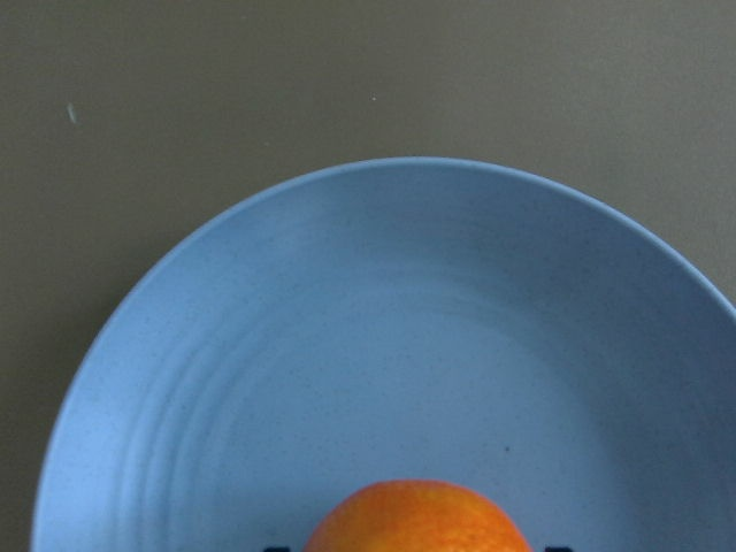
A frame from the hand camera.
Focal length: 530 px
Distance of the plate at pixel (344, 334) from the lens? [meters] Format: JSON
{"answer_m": 0.187}

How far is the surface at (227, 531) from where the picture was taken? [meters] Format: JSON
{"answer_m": 0.178}

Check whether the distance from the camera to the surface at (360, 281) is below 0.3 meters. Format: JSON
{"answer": true}

